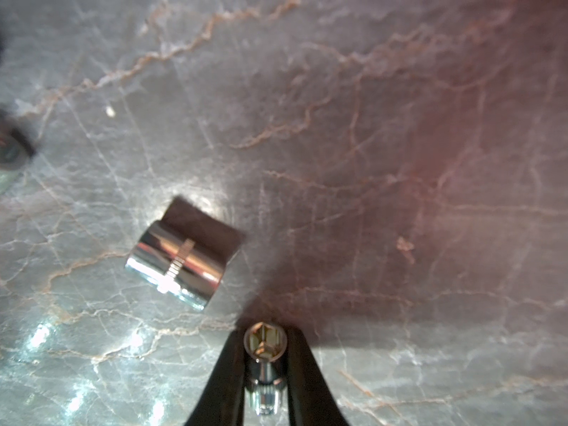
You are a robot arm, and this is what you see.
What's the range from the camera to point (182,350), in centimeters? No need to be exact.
10 centimeters
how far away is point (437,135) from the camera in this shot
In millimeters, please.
67 millimeters
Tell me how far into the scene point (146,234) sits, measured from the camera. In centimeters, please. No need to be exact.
7 centimeters
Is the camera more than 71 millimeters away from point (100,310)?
Yes
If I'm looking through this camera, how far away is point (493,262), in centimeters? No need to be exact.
8 centimeters
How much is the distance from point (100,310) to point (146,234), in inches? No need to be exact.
2 inches
